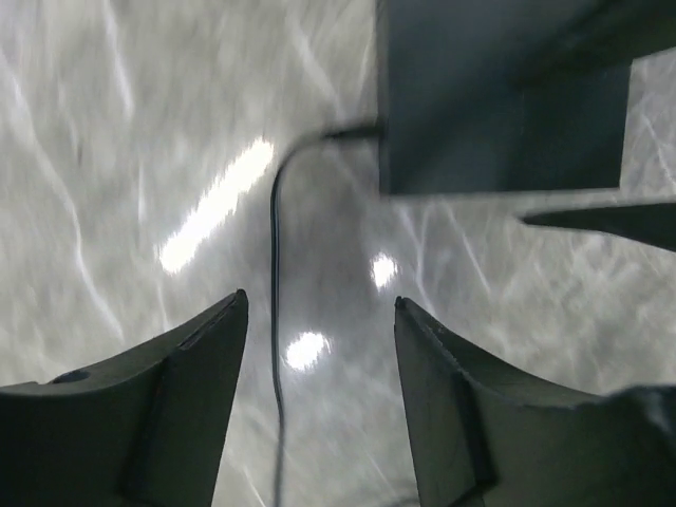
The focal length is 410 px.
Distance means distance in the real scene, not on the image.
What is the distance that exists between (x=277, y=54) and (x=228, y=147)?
0.045 m

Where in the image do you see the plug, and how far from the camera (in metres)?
[354,132], 0.186 metres

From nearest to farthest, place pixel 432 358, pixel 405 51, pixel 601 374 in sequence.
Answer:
1. pixel 432 358
2. pixel 405 51
3. pixel 601 374

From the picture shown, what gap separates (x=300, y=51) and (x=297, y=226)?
76mm

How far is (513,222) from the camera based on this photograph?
0.655ft

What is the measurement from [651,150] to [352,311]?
0.538 feet

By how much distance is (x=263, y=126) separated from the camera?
0.182 meters

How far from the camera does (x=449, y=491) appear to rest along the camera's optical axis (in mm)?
77

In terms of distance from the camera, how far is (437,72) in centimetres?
16.0

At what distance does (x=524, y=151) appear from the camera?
0.167 m

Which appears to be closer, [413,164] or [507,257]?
[413,164]

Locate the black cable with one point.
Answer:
(276,243)

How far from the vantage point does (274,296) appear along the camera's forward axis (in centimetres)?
19.8

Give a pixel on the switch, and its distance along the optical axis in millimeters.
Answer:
(486, 95), 162 millimeters

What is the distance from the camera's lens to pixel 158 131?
0.588ft

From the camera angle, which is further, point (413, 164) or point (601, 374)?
point (601, 374)

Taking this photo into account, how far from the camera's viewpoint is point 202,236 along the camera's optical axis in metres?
0.190

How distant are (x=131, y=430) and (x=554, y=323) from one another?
0.675ft

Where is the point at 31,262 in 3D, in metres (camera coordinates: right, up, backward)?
(-0.139, -0.003, -0.187)

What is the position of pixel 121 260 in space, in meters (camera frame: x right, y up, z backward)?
(-0.099, -0.002, -0.190)
